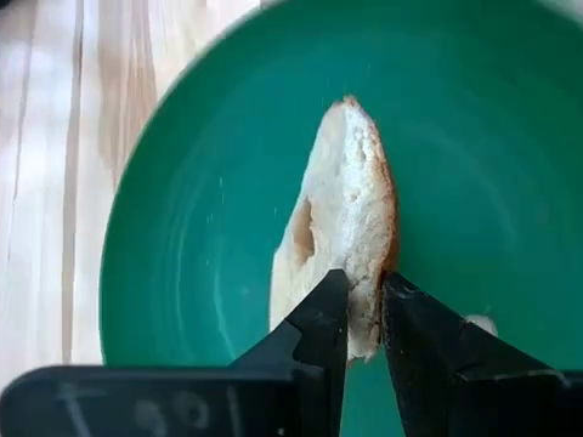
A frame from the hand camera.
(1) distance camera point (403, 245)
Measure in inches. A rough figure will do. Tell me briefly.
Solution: About 7 in.
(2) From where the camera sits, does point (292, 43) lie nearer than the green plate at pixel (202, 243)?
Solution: Yes
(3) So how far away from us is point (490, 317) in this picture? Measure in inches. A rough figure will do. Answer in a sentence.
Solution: Its depth is about 6 in.
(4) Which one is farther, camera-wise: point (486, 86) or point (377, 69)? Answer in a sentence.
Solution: I'd go with point (377, 69).
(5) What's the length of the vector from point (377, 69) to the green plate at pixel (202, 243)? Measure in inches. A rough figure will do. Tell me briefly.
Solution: 5 in
